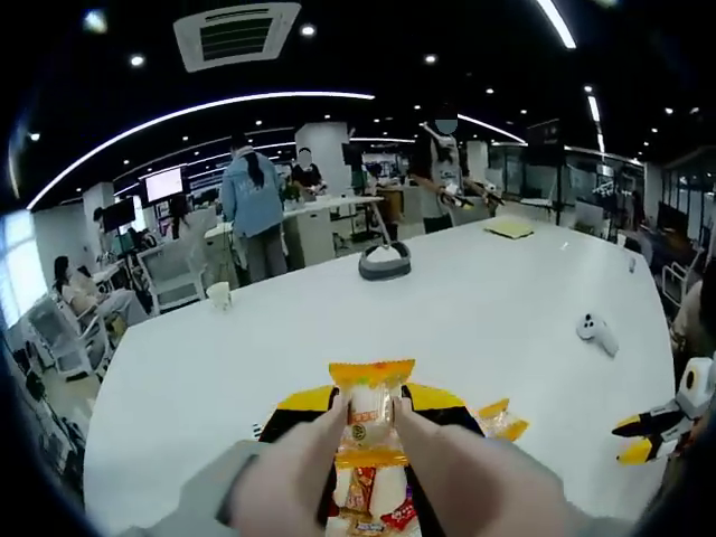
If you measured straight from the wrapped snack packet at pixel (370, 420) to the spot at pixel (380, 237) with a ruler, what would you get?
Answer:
Straight line: 388 cm.
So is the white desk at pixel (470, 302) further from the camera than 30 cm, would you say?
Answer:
Yes
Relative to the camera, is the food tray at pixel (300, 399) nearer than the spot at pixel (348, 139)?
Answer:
Yes
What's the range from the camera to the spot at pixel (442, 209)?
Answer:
Looks like 141 cm.
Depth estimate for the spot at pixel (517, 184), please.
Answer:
454 cm from the camera.
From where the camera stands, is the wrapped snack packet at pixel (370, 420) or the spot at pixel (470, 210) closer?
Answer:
The wrapped snack packet at pixel (370, 420) is the nearer one.
